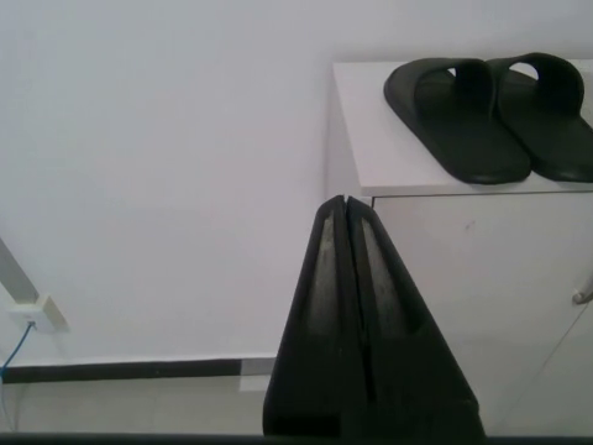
### Say which is more distant from the camera: pixel (353, 46) or the cabinet near (512, 272).
A. pixel (353, 46)
B. the cabinet near (512, 272)
A.

### how far away is pixel (536, 119) from the camera in this shot
A. 38.3 centimeters
B. 63.1 centimeters
C. 23.2 centimeters
A.

### For this image, determine the depth of the black slippers near (499, 111).
A. 78.1 centimeters
B. 19.7 centimeters
C. 39.2 centimeters
C.

### Which of pixel (201, 183) or pixel (120, 52) is the shorter distance from the camera?
A. pixel (120, 52)
B. pixel (201, 183)
A.

### I'm trying to tell which is farther from the camera, pixel (11, 364) or pixel (356, 103).
A. pixel (356, 103)
B. pixel (11, 364)
B.

### Report the depth value at pixel (141, 305).
A. 53.3 centimeters
B. 85.9 centimeters
B.

